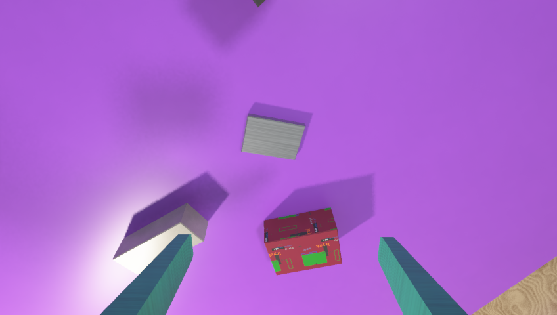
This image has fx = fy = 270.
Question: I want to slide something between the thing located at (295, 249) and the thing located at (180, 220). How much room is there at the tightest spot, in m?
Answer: 0.060

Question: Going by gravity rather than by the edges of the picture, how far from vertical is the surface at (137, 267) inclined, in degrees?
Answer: 90

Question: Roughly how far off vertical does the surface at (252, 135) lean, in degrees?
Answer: 90

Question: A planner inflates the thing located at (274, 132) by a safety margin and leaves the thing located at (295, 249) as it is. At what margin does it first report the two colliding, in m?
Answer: 0.074

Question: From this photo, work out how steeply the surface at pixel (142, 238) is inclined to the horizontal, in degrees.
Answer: 90

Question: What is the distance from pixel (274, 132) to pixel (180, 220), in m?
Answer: 0.124

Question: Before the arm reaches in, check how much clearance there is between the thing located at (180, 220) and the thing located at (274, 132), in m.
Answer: 0.088

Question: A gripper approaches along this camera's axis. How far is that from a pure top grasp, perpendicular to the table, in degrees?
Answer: 33

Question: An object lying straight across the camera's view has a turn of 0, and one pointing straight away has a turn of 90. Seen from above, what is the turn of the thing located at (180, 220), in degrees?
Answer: 32

